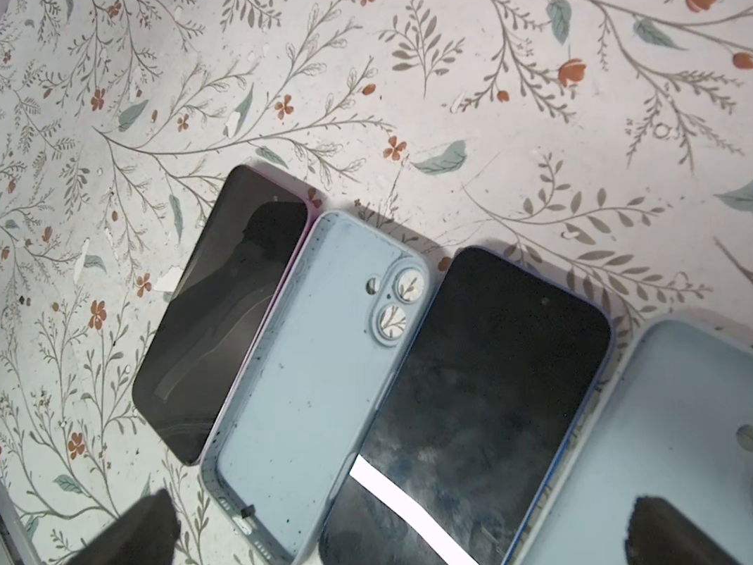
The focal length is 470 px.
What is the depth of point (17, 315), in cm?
35.9
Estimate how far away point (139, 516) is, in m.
0.084
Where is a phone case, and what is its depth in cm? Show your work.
Position in the image: (333, 342)
Opposite edges: (242, 532), (383, 234)
Size in pixels = sqrt((383 - 242)**2 + (532 - 234)**2) = 330 px
True size ~ 15.4 cm
Distance = focal length * true size / size in pixels = 470 * 15.4 / 330 = 21.9 cm
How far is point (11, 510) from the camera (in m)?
0.316
